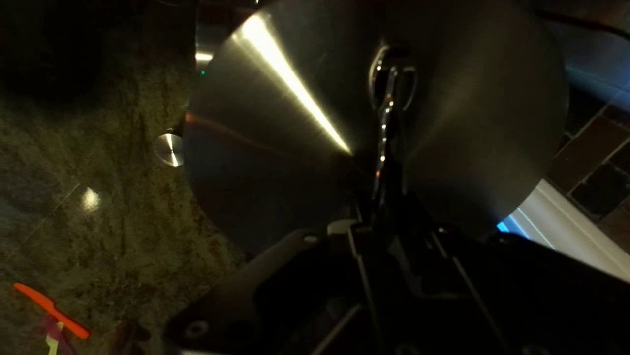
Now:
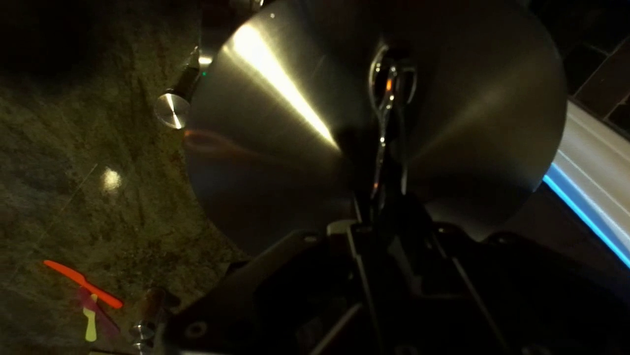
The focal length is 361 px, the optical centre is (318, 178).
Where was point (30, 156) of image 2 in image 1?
[20, 177]
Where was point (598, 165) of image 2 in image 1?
[561, 237]
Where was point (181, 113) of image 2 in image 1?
[179, 151]
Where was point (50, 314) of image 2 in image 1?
[10, 340]
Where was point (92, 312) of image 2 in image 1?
[55, 341]
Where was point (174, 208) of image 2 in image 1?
[158, 240]
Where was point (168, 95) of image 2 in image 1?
[168, 135]
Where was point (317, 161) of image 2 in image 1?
moved
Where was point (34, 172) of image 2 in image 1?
[21, 193]
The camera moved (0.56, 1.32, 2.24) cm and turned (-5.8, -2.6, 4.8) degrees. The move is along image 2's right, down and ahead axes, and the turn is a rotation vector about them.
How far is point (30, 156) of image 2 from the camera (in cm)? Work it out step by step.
In image 1: (20, 177)
Lens distortion: small
With the camera's turn undone = (20, 177) rotated by (5.8, 2.6, -4.8) degrees = (45, 165)
Parallax in x = 45 - 30 = 15 px
Pixels from centre = 45 - 318 = -273 px
Depth = (focal length * move right - pixels from centre * move ahead) / parallax = (361 * 0.56 - (-273) * 2.24) / 15 = (202.16 - (-611.52)) / 15 = 813.68 / 15 = 54.2 cm
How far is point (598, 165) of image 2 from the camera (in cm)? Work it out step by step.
In image 1: (561, 237)
Lens distortion: small
With the camera's turn undone = (561, 237) rotated by (5.8, 2.6, -4.8) degrees = (586, 180)
Parallax in y = 180 - 165 = 15 px
Pixels from centre = 180 - 178 = 2 px
Depth = (focal length * move down - pixels from centre * move ahead) / parallax = (361 * 1.32 - 2 * 2.24) / 15 = (476.52 - 4.48) / 15 = 472.04 / 15 = 31.5 cm
